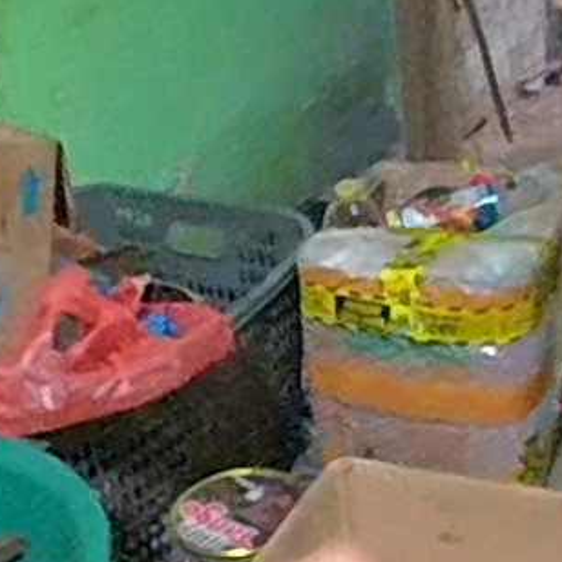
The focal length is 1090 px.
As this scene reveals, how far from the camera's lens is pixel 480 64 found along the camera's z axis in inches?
104.46

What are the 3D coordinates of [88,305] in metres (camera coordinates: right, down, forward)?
(-0.172, 0.024, 0.990)

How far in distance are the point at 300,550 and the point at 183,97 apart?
106.6cm

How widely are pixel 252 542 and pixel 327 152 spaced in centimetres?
99.1

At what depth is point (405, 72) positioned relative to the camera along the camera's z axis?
1840 millimetres

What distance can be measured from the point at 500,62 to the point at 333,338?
1.749 metres

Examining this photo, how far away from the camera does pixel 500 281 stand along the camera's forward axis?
1.115m

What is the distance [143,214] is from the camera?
1.440 m

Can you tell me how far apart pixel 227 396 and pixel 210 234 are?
9.62 inches

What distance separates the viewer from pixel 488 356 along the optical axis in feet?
3.716

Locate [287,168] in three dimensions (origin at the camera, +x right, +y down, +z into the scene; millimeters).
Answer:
(13, -195, 1955)

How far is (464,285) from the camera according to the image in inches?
44.07

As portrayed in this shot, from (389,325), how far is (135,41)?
2.949ft

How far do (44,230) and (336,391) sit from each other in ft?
1.242

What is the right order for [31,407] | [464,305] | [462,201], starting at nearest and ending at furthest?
[31,407] < [464,305] < [462,201]

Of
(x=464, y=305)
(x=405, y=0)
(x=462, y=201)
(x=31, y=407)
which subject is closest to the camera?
(x=31, y=407)

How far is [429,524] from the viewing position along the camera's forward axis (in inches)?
41.56

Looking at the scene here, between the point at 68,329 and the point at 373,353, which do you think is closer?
the point at 68,329

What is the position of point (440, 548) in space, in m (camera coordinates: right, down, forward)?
(0.159, 0.267, 1.057)

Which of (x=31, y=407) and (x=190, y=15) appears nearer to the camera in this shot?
(x=31, y=407)

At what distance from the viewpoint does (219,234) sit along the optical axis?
1407mm

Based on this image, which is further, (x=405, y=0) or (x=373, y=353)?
(x=405, y=0)

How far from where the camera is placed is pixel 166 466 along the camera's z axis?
1.150 metres
